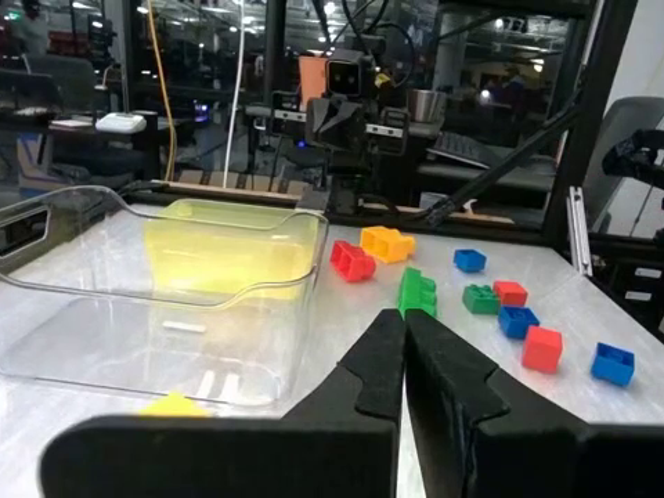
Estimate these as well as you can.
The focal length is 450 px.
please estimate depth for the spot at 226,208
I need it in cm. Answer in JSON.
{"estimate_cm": 58.1}

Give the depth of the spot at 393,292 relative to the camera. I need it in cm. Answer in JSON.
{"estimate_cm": 53.0}

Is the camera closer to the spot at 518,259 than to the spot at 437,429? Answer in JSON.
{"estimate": false}

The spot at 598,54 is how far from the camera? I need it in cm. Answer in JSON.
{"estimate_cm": 67.6}

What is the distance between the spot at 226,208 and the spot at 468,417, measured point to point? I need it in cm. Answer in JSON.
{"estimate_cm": 54.8}

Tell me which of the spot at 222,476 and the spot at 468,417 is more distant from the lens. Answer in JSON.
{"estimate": "spot at 468,417"}

